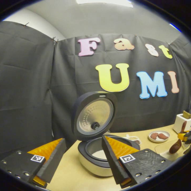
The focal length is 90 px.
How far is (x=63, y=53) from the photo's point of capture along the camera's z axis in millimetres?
946

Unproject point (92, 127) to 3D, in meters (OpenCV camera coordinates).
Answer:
(-0.011, 0.180, 0.394)

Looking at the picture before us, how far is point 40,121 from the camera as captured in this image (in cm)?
66.2

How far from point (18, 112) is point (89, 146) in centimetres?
62.6

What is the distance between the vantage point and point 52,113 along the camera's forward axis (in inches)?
33.61

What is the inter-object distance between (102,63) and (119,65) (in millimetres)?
192

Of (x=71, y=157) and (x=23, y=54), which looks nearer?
(x=71, y=157)

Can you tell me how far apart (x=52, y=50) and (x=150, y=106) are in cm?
148.7

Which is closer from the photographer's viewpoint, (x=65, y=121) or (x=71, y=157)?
(x=71, y=157)

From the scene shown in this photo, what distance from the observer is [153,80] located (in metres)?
0.769

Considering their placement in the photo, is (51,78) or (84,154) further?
(51,78)

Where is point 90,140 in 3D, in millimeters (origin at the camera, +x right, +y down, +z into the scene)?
(-17, 262, 373)

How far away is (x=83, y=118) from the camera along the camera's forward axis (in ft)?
1.152

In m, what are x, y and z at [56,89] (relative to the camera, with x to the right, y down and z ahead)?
(-0.435, -0.078, 0.872)

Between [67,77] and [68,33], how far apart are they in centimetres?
268.2

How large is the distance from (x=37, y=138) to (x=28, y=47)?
1.107 meters

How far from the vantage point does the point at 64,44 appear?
0.979 m

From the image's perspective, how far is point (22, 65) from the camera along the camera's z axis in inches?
20.81

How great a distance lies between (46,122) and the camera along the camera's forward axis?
28.29 inches

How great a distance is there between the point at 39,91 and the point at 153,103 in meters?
1.199

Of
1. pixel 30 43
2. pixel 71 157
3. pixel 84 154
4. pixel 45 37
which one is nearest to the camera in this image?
pixel 84 154

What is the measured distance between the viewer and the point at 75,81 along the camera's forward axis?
34.49 inches

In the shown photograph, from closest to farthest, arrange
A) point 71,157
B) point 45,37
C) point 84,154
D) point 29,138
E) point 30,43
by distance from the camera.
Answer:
1. point 84,154
2. point 71,157
3. point 29,138
4. point 30,43
5. point 45,37
